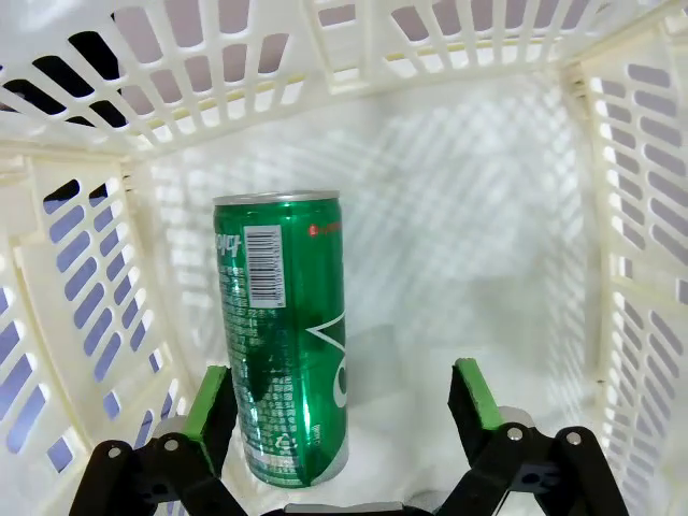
Operator: Distance of the spot at (77, 334) relative to the spot at (85, 288)? Answer in centimetres. No need to be exact. Number only.
Robot: 2
Operator: Tell me the depth offset from the spot at (413, 83) to the spot at (356, 396). Answer in centimetres. No need to be exact. Number only.
Robot: 4
Operator: How far from the camera would you say the spot at (85, 288) is? Answer in centimetres. No need to be exact. Number only.
Robot: 13
